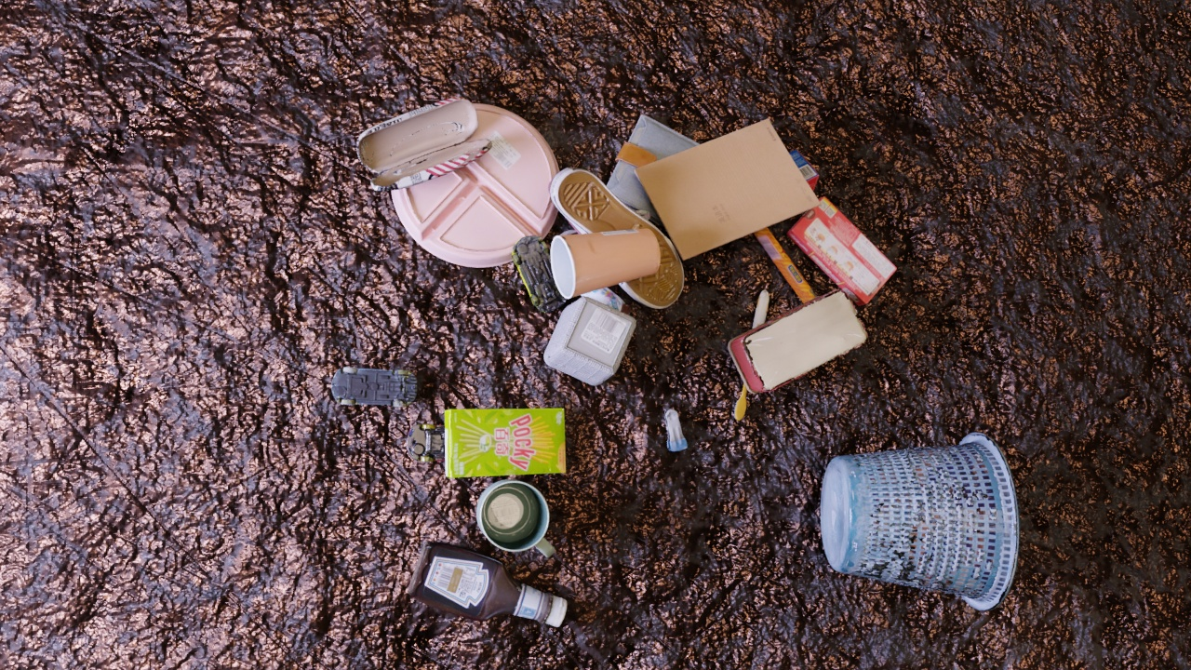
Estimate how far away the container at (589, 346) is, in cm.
110.0
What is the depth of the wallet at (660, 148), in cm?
118.9
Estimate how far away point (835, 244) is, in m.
1.219
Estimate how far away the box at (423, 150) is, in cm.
108.5
